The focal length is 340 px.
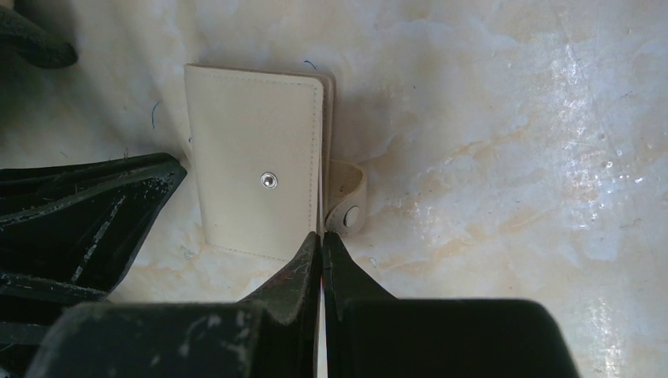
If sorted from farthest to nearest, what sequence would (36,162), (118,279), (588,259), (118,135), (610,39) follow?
(36,162), (118,135), (118,279), (588,259), (610,39)

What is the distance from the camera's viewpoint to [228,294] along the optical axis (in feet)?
0.810

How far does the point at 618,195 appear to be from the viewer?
13.6cm

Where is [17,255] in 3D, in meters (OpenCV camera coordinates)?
(-0.135, 0.027, 0.143)

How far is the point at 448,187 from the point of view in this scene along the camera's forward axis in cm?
15.9

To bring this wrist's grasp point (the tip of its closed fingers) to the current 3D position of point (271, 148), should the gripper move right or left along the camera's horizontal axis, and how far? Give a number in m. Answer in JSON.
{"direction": "left", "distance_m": 0.027}

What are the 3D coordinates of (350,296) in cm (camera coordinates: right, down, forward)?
(0.4, 2.4, 7.9)

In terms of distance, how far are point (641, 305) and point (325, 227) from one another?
14.5cm

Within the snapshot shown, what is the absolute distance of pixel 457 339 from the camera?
0.103 feet

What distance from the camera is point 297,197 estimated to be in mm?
172

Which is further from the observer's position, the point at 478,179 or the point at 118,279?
the point at 118,279

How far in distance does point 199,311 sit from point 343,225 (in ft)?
0.439

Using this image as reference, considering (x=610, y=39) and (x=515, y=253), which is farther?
(x=515, y=253)

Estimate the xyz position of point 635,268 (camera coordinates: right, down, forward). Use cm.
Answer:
(12.9, 3.3, 14.5)

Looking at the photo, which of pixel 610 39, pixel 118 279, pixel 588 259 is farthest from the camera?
pixel 118 279

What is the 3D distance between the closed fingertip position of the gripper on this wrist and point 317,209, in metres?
0.026

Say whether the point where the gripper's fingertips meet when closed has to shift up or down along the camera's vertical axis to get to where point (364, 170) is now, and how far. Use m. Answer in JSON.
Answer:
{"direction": "up", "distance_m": 0.031}

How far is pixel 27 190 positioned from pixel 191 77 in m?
0.094

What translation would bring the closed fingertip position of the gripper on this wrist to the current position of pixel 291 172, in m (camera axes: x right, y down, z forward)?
(-0.017, -0.030, 0.019)

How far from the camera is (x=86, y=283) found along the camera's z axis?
17.1cm

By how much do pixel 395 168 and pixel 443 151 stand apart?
0.024 meters

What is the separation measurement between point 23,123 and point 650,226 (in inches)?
15.10

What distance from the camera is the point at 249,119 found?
6.43 inches

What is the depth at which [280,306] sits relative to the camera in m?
0.073

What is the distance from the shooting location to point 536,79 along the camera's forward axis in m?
0.130

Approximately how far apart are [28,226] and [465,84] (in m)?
0.193

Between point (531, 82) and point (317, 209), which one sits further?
point (317, 209)
